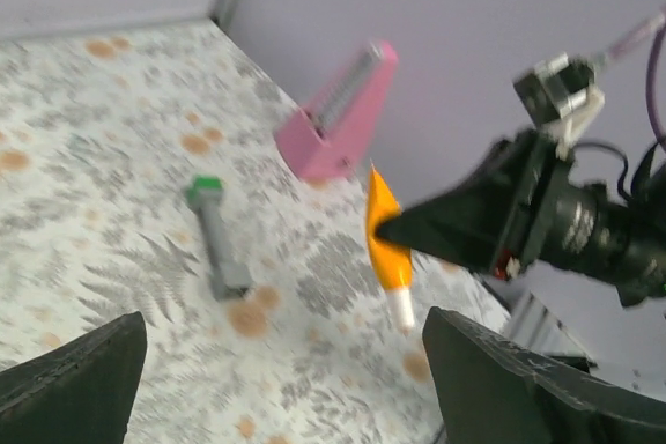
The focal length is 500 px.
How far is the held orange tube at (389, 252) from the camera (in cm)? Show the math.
Real size ~ 11.5 cm
Edge pixels: (370, 172), (408, 330)
Size in pixels = sqrt((408 - 370)**2 + (330 - 172)**2) = 163 px
Depth = focal length * real size / size in pixels = 500 * 11.5 / 163 = 35.3 cm
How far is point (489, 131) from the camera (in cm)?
74.4
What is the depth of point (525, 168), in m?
0.316
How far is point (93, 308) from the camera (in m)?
0.469
